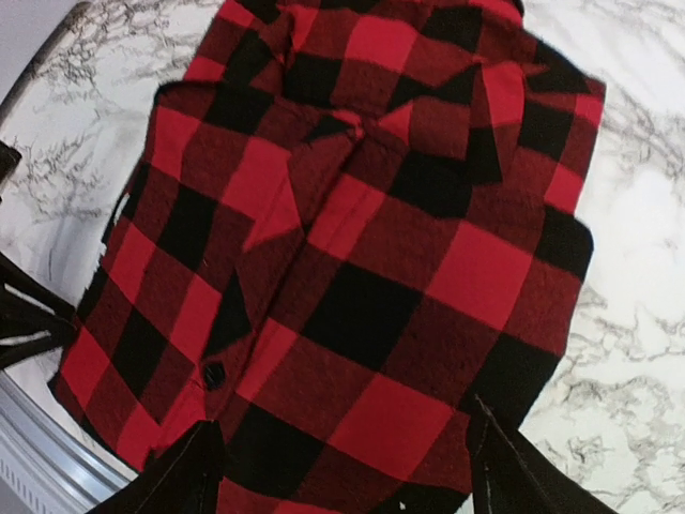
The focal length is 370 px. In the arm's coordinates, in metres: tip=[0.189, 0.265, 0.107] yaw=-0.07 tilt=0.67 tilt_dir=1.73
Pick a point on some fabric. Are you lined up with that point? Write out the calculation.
Fabric: at (348, 248)
Where the gripper would land, going straight down: (362, 399)
Gap right in the image ≈ -0.006 m
Gap up in the image ≈ 0.069 m
Image right, in the arm's axes = (cos(yaw), sin(yaw)) = (cos(-0.07), sin(-0.07)) = (0.998, -0.070)
Image up, in the arm's axes = (-sin(yaw), cos(yaw)) = (0.070, 0.998)
Move = gap right × image right + gap up × image up = -0.006 × (0.998, -0.070) + 0.069 × (0.070, 0.998) = (-0.001, 0.069) m
Goal = tip + move = (0.189, 0.265) + (-0.001, 0.069) = (0.188, 0.334) m
Length of the move = √((-0.001)² + 0.069²) = 0.069 m
Lined up (within 0.02 m)? 0.069 ≥ 0.02, so no
